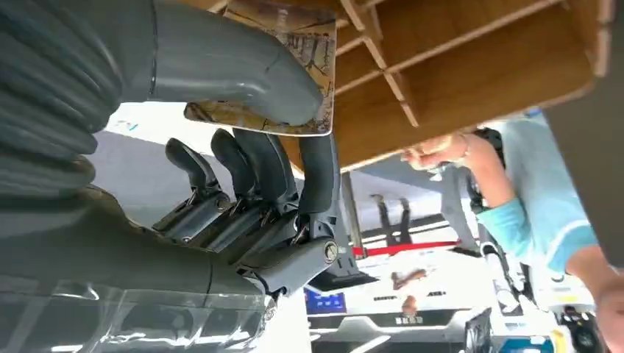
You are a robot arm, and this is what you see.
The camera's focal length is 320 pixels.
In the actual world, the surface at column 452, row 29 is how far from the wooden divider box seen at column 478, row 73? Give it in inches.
1.9 inches

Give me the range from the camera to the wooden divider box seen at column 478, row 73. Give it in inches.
7.7 inches

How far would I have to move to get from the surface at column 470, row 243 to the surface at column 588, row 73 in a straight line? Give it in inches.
128.8 inches

